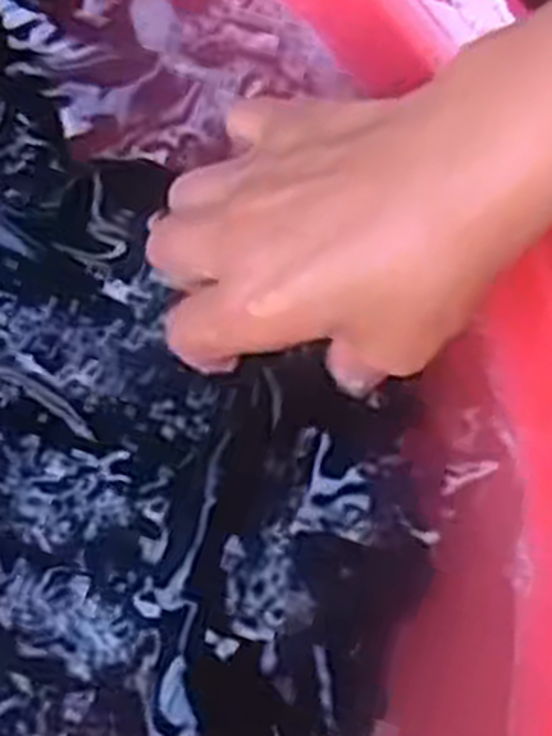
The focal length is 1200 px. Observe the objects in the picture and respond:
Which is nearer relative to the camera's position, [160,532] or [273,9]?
[160,532]

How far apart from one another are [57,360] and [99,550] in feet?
0.217

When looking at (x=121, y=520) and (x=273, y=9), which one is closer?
(x=121, y=520)

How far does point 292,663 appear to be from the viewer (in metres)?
0.388

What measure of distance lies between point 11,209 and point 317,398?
0.405 ft

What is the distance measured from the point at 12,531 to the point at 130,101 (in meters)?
0.157

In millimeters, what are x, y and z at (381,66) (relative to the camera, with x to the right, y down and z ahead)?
(35, -101, 413)

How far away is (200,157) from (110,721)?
7.68 inches

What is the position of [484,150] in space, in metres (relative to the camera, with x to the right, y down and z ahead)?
(0.052, -0.055, 0.312)

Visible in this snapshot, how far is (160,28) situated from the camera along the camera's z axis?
0.434m

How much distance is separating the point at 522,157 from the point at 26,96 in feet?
0.642

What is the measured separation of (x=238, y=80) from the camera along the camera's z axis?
1.401 feet

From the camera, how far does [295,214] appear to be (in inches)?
13.40

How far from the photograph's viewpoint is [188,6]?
438mm

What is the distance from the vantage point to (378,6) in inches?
15.79

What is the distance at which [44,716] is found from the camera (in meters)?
0.386

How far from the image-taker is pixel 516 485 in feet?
1.312

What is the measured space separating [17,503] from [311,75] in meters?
0.183

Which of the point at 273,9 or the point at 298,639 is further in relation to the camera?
the point at 273,9

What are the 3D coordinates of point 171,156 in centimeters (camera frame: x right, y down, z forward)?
(-3.7, -7.4, 42.3)

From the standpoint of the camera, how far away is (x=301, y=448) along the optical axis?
0.404 meters
